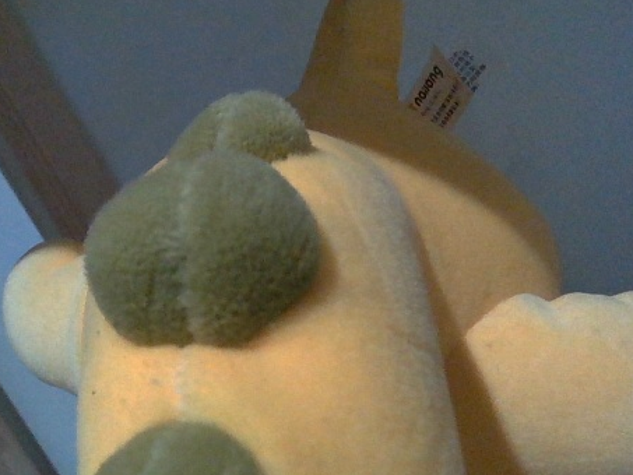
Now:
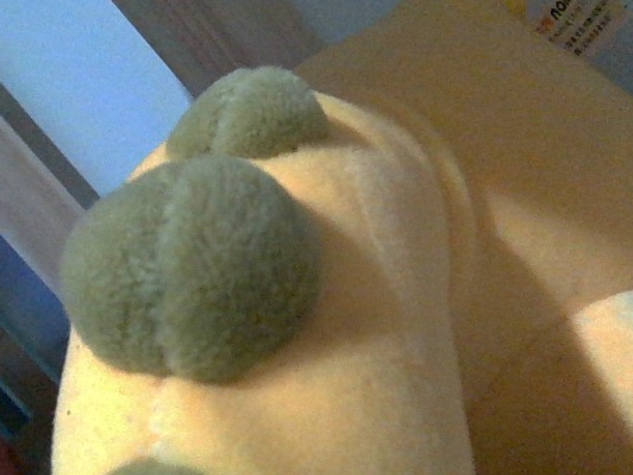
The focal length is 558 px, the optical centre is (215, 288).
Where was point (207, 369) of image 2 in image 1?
moved
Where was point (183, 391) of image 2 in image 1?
moved
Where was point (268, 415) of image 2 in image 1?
moved
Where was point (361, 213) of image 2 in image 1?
moved
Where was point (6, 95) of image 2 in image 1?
out of view
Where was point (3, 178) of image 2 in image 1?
out of view
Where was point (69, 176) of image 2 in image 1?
out of view
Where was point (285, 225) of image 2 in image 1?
moved
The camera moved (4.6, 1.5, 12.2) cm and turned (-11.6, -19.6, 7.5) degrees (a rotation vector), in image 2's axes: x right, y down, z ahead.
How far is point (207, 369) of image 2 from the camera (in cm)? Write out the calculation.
Match in image 1: it moved, so can't triangulate
Depth ≈ 5.6 cm
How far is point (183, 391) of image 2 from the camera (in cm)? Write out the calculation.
Match in image 1: it moved, so can't triangulate
Depth ≈ 5.7 cm
